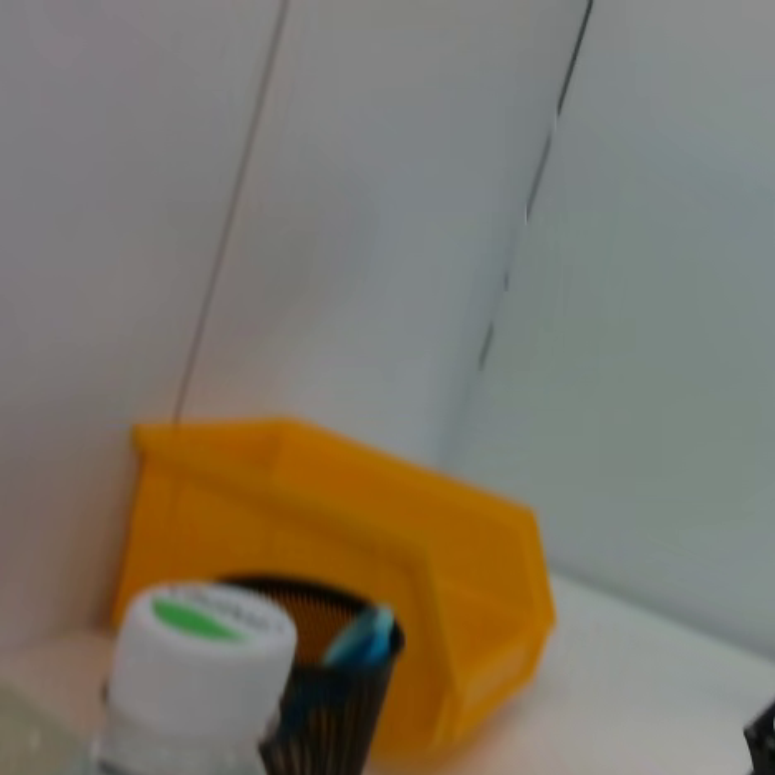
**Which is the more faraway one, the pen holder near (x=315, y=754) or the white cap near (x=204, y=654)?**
The pen holder lies farther out.

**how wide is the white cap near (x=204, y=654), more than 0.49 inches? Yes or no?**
yes

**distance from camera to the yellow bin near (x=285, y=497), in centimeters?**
50.6 centimeters from the camera.

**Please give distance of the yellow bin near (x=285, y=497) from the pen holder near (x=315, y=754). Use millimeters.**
I get 162 millimeters.

